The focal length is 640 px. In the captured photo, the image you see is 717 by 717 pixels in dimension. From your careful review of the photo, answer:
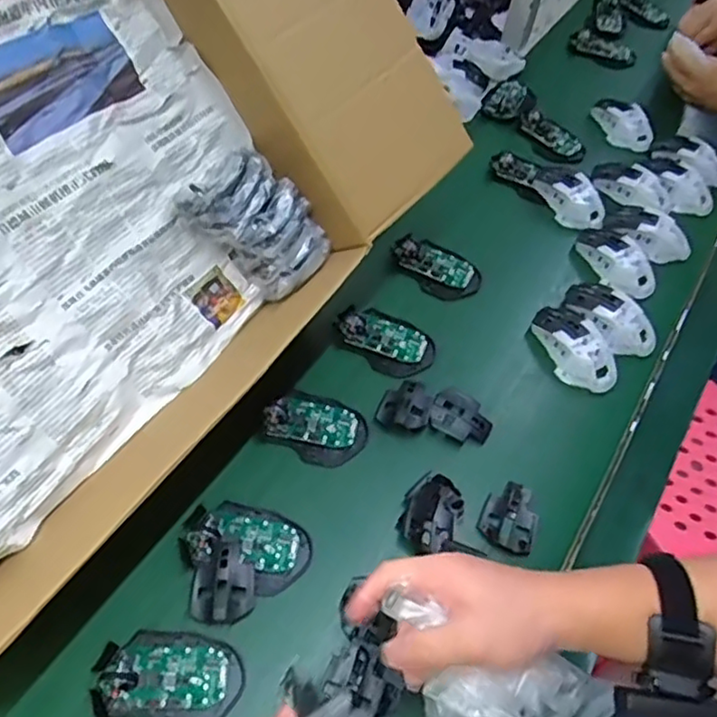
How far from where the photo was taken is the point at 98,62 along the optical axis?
0.544 metres

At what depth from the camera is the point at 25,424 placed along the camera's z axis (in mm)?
494

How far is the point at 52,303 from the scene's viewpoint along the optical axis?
524mm

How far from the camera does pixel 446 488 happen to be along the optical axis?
61.7 cm

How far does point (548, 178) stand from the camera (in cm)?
86.3

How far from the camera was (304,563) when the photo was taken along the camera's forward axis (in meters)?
0.581

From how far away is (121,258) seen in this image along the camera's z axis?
21.93 inches

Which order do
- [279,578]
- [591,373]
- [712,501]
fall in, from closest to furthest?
[279,578]
[591,373]
[712,501]

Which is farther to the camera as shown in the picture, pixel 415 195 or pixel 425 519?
pixel 415 195

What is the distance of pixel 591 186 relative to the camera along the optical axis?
2.784 ft

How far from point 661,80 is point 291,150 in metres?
0.836

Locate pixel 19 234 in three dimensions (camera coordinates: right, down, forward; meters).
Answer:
(-0.271, -0.100, 0.511)

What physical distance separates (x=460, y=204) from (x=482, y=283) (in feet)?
0.443

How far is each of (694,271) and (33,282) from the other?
30.47 inches

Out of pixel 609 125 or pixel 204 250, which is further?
pixel 609 125

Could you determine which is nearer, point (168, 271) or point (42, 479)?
point (42, 479)

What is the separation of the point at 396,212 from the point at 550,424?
12.13 inches

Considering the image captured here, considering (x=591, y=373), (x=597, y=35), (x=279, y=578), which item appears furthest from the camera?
(x=597, y=35)

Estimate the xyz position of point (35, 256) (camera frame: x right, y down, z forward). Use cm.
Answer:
(-26.2, -8.3, 51.9)

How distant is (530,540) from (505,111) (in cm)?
67.0

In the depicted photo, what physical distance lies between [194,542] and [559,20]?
1106 millimetres

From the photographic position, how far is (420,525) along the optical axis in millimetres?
602

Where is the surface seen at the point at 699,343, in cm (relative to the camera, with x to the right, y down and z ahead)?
(41.0, -1.8, 76.9)
